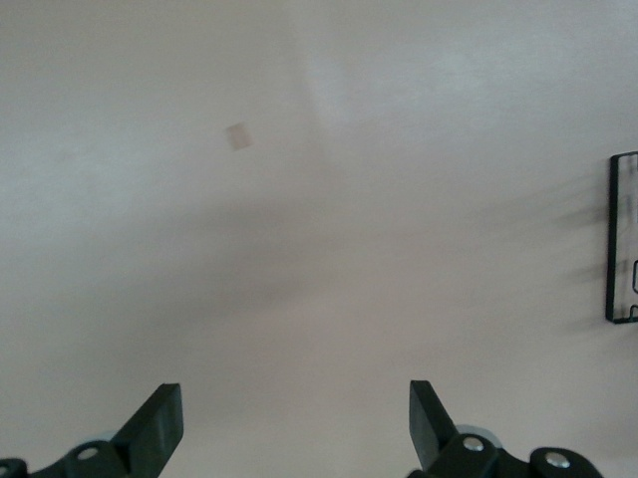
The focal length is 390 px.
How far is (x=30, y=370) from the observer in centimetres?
56.8

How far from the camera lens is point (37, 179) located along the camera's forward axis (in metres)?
0.495

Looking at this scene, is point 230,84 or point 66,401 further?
point 66,401

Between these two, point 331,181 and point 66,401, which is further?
point 66,401

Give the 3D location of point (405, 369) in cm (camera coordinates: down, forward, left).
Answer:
(18.1, 55.1, -11.9)

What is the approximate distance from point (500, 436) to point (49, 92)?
0.774 m

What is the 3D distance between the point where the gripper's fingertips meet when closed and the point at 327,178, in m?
0.353

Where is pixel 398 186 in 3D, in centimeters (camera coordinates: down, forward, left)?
(-7.1, 48.6, -9.6)

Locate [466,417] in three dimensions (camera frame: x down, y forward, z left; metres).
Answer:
(0.259, 0.569, -0.213)

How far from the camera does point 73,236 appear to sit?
513 mm

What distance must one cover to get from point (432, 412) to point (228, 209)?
0.419 m

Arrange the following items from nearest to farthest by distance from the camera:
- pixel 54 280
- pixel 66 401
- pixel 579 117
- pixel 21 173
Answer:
1. pixel 579 117
2. pixel 21 173
3. pixel 54 280
4. pixel 66 401

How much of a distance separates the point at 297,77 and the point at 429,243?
264 millimetres

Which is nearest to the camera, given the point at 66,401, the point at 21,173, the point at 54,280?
the point at 21,173

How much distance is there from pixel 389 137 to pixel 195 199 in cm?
25.6

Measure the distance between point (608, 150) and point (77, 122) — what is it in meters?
0.655

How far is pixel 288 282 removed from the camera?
52.2 centimetres

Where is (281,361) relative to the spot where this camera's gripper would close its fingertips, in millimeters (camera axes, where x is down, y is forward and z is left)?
(108, 389, 48)

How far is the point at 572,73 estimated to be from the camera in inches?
17.60

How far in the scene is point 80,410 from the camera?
58.4 cm

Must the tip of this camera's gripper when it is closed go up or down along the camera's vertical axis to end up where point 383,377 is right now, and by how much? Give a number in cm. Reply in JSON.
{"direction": "down", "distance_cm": 13.2}

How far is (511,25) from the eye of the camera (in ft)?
1.430

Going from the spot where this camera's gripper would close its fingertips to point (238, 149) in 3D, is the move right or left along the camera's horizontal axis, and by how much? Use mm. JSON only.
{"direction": "left", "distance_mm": 93}

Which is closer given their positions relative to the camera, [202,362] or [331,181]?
[331,181]

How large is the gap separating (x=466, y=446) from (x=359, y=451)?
0.555 metres

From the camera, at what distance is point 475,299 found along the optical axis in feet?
1.711

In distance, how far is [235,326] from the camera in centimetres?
54.1
